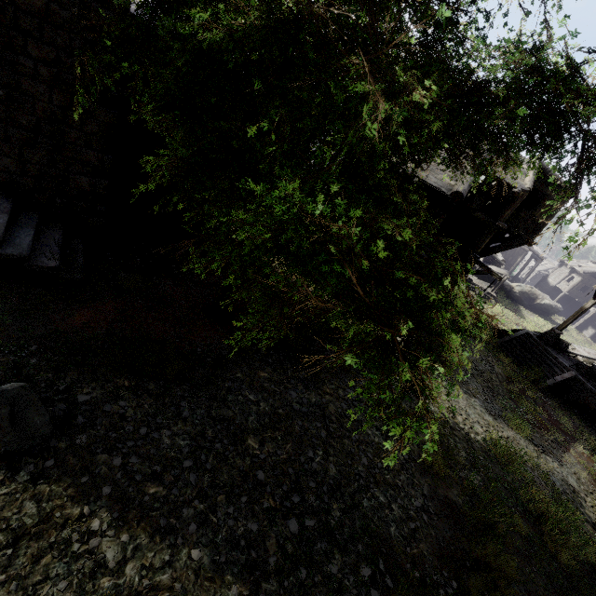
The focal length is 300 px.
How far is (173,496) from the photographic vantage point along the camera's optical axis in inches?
202

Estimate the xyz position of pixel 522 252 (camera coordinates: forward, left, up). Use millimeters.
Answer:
(40406, -30494, 6124)

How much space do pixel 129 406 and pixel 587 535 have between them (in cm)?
1502

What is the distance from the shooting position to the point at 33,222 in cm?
835

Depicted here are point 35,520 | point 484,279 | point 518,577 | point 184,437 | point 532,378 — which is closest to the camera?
point 35,520

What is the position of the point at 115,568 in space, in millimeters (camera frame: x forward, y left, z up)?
(4125, 2520, -3745)

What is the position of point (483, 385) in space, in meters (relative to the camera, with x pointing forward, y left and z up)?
(15.73, -9.80, -4.60)

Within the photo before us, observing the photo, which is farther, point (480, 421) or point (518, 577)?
point (480, 421)

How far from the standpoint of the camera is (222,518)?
5203 millimetres

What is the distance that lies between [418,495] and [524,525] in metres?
3.87

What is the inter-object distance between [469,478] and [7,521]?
1025cm

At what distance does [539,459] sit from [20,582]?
1621 centimetres

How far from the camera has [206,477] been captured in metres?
5.63

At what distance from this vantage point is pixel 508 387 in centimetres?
1664

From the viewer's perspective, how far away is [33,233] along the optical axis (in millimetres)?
8031

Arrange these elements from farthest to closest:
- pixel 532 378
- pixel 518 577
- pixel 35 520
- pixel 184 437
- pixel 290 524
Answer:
1. pixel 532 378
2. pixel 518 577
3. pixel 184 437
4. pixel 290 524
5. pixel 35 520

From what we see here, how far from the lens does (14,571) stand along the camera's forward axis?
12.2ft

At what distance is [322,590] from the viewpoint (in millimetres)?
5012

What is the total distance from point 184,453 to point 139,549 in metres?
1.57

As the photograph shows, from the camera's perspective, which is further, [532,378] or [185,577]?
[532,378]

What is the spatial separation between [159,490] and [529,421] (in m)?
16.9

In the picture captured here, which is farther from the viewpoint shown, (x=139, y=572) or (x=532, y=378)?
(x=532, y=378)

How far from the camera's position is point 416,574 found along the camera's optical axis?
596 cm
